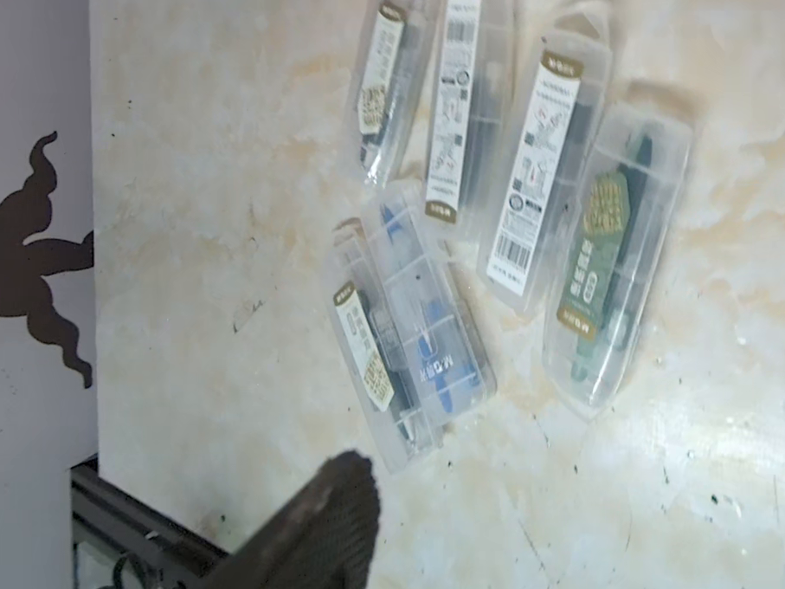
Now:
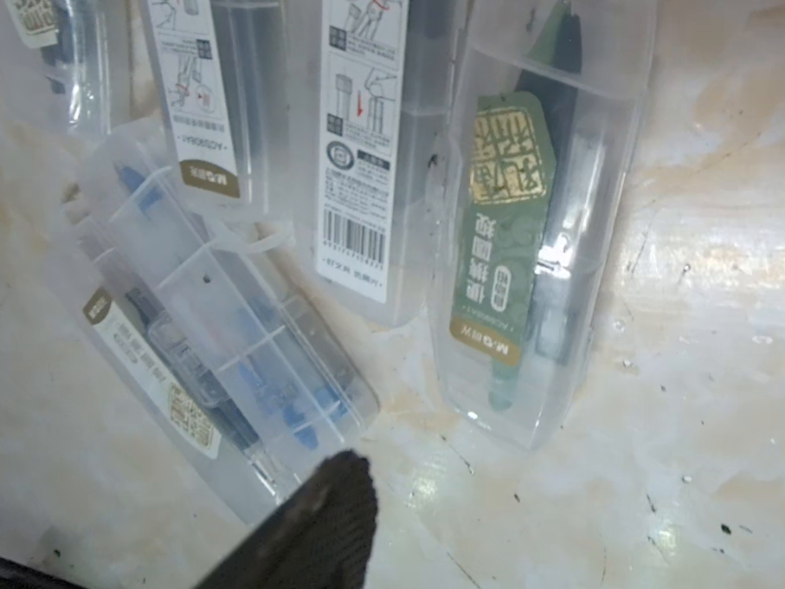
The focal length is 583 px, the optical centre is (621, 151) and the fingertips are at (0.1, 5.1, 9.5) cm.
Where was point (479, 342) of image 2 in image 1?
[572, 324]
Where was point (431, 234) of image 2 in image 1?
[556, 253]
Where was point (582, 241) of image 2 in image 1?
[639, 263]
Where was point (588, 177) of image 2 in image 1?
[647, 224]
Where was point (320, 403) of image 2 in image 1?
[464, 372]
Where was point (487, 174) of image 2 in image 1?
[593, 216]
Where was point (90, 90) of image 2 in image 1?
[383, 160]
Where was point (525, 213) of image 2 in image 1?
[610, 241]
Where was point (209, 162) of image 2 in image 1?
[443, 202]
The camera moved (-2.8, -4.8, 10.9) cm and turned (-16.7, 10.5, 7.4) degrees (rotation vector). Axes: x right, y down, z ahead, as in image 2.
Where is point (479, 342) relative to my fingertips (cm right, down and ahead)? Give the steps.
In image 1: (572, 324)
Lens distortion: small
With the camera's turn undone = (572, 324) rotated by (16.7, -10.5, -7.4) degrees = (477, 163)
Shift in y = 163 − 342 = -179 px
Pixels from centre = 163 − 151 = 12 px
Depth = (focal length × move down − pixels from centre × move ahead) ÷ shift = (583 × (-4.8) − 12 × 10.9) ÷ (-179) = (-2798.4 − 130.8) ÷ (-179) = -2929.2 ÷ (-179) = 16.4 cm
Right of the camera ≈ -4.0 cm
Down from the camera ≈ 5.0 cm
From the fingertips = (right, down, depth) − fingertips = (-4.0, 5.0, 16.4) − (0.1, 5.1, 9.5) = (-4.1, -0.1, 6.9) cm
Would the fingertips close on that exact spot? no
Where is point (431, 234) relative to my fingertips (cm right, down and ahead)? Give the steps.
In image 1: (556, 253)
Lens distortion: small
With the camera's turn undone = (556, 253) rotated by (16.7, -10.5, -7.4) degrees = (448, 97)
Shift in y = 97 − 234 = -137 px
Pixels from centre = 97 − 151 = -54 px
Depth = (focal length × move down − pixels from centre × move ahead) ÷ shift = (583 × (-4.8) − (-54) × 10.9) ÷ (-137) = (-2798.4 − (-588.6)) ÷ (-137) = -2209.8 ÷ (-137) = 16.1 cm
Right of the camera ≈ -5.2 cm
Down from the camera ≈ 2.1 cm
From the fingertips = (right, down, depth) − fingertips = (-5.2, 2.1, 16.1) − (0.1, 5.1, 9.5) = (-5.3, -3.0, 6.6) cm
Would the fingertips close on that exact spot? no
